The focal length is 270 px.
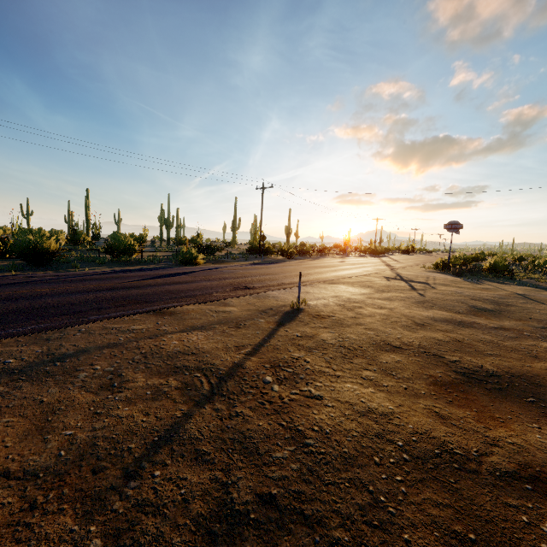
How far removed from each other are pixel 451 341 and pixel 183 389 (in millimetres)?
6149

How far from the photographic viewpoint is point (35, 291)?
8.40 metres

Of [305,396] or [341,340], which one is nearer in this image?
[305,396]

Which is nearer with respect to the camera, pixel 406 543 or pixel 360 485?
pixel 406 543

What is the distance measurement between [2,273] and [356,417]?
14.9 metres

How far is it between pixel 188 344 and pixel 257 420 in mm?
2400

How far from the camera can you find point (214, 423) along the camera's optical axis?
10.2ft

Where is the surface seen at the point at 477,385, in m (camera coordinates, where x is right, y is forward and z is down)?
(3.45, 4.63, 1.89)

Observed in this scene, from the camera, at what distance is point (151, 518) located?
203cm

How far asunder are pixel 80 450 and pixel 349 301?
28.6 ft

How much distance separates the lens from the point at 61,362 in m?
4.13

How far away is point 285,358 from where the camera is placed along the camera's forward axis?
4.89m

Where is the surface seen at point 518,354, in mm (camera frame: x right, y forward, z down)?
(5631, 6289, 1857)

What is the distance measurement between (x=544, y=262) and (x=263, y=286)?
50.5 m

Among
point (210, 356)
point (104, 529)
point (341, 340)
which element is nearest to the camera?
point (104, 529)

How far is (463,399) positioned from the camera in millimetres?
4148

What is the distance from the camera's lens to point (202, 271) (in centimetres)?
1542

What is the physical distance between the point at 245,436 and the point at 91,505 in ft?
4.52

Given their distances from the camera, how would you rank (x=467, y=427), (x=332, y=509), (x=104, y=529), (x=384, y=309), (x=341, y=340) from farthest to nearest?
(x=384, y=309) → (x=341, y=340) → (x=467, y=427) → (x=332, y=509) → (x=104, y=529)

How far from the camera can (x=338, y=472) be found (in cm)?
258

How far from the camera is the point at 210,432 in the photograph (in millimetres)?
2961

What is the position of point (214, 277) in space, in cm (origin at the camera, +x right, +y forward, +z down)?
(-285, 1331, 19)

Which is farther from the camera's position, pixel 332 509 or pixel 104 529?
pixel 332 509
